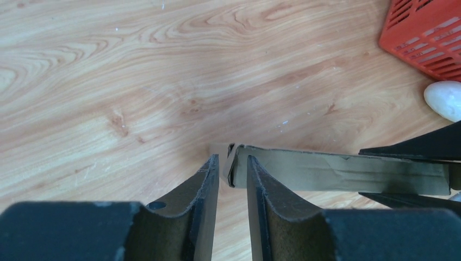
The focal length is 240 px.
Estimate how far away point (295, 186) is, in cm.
17.4
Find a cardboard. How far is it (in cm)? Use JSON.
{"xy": [307, 171], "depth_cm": 17.6}
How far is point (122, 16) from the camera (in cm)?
28.7
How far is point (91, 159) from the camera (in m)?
0.265
